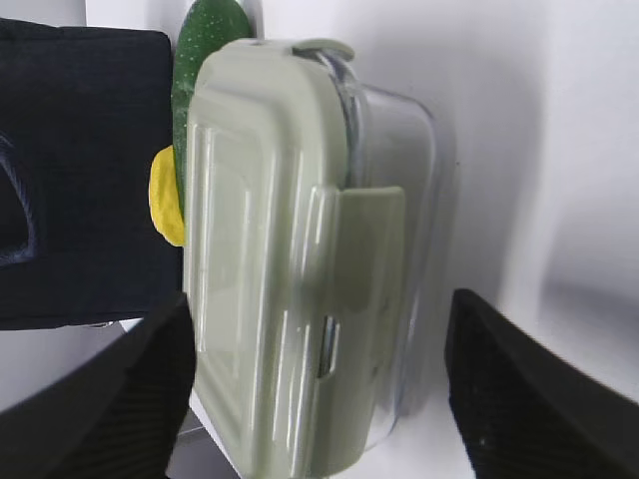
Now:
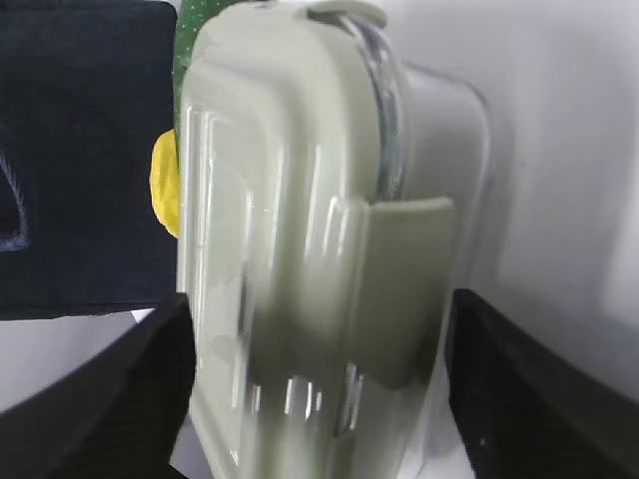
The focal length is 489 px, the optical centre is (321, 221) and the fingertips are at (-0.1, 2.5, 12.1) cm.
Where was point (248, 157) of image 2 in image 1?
[246, 162]
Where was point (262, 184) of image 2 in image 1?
[258, 183]
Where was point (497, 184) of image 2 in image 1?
[444, 182]
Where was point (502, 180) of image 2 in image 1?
[448, 179]
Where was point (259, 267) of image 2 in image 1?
[256, 252]
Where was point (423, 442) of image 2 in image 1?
[394, 402]
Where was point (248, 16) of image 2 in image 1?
[245, 51]
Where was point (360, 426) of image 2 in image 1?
[339, 366]
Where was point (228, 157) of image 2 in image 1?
[229, 164]
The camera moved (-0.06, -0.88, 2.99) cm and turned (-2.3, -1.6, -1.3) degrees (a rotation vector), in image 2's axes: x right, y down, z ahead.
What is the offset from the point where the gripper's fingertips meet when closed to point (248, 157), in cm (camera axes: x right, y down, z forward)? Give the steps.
Match in image 1: (246, 162)
Lens distortion: small
Corrected for the turn = (246, 162) rotated by (2.3, 1.6, 1.3) degrees = (261, 141)
Parallax in y = 141 − 157 = -16 px
Pixels from centre = 141 − 221 = -80 px
Depth = (focal length × move down − pixels from centre × move ahead) / parallax = (489 × (-0.88) − (-80) × 2.99) / (-16) = (-430.32 − (-239.2)) / (-16) = -191.12 / (-16) = 11.9 cm
Right of the camera = (x − centre x) × depth / focal length = (248 − 321) × 11.9 / 489 = -1.8 cm
Down from the camera = (y − centre y) × depth / focal length = (157 − 221) × 11.9 / 489 = -1.6 cm
From the fingertips = (right, down, depth) − fingertips = (-1.8, -1.6, 11.9) − (-0.1, 2.5, 12.1) = (-1.7, -4.1, -0.2) cm
Between the fingers? no
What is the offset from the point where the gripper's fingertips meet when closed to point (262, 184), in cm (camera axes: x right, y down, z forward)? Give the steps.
Match in image 1: (258, 183)
Lens distortion: small
Corrected for the turn = (258, 183) rotated by (2.3, 1.6, 1.3) degrees = (273, 162)
Parallax in y = 162 − 184 = -22 px
Pixels from centre = 162 − 221 = -59 px
Depth = (focal length × move down − pixels from centre × move ahead) / parallax = (489 × (-0.88) − (-59) × 2.99) / (-22) = (-430.32 − (-176.41)) / (-22) = -253.91 / (-22) = 11.5 cm
Right of the camera = (x − centre x) × depth / focal length = (262 − 321) × 11.5 / 489 = -1.4 cm
Down from the camera = (y − centre y) × depth / focal length = (184 − 221) × 11.5 / 489 = -0.9 cm
From the fingertips = (right, down, depth) − fingertips = (-1.4, -0.9, 11.5) − (-0.1, 2.5, 12.1) = (-1.3, -3.4, -0.6) cm
Between the fingers? no
